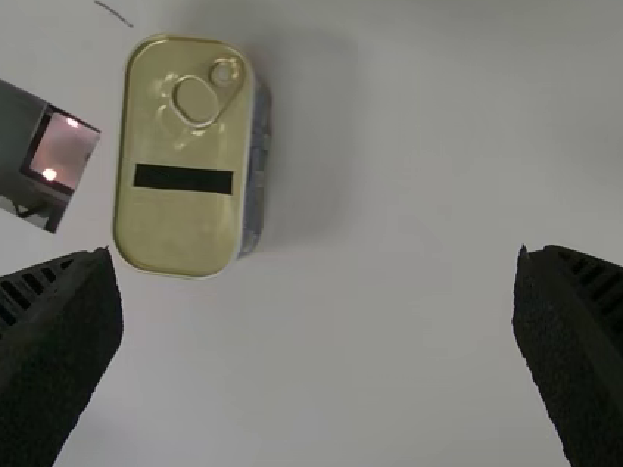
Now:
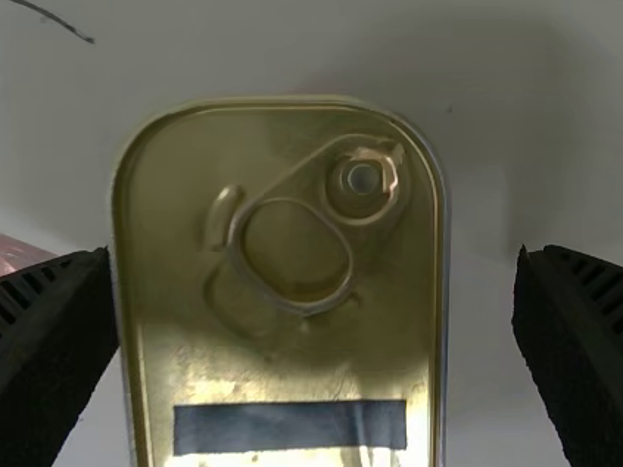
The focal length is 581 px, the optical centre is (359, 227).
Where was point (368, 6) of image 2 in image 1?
[263, 20]
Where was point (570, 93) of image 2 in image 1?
[358, 71]
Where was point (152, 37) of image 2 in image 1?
[159, 25]
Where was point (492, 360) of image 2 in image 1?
[311, 209]
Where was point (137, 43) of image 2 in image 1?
[152, 27]
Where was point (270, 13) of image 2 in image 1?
[216, 19]
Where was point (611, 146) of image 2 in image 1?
[378, 99]
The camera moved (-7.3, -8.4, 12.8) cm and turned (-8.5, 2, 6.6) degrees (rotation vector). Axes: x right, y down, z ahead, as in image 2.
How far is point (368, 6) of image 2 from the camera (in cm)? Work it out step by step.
Match in image 1: (263, 20)
Lens distortion: small
Corrected for the turn = (263, 20) rotated by (8.5, -2, -6.6) degrees = (205, -70)
Parallax in x = 205 − 368 = -163 px
Pixels from centre = 205 − 359 = -154 px
Depth = (focal length × move right − pixels from centre × move ahead) ÷ parallax = (581 × (-7.3) − (-154) × 12.8) ÷ (-163) = (-4241.3 − (-1971.2)) ÷ (-163) = -2270.1 ÷ (-163) = 13.9 cm
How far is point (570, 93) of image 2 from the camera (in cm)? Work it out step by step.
Match in image 1: (358, 71)
Lens distortion: small
Corrected for the turn = (358, 71) rotated by (8.5, -2, -6.6) degrees = (313, -24)
Parallax in x = 313 − 570 = -257 px
Pixels from centre = 313 − 359 = -46 px
Depth = (focal length × move right − pixels from centre × move ahead) ÷ parallax = (581 × (-7.3) − (-46) × 12.8) ÷ (-257) = (-4241.3 − (-588.8)) ÷ (-257) = -3652.5 ÷ (-257) = 14.2 cm
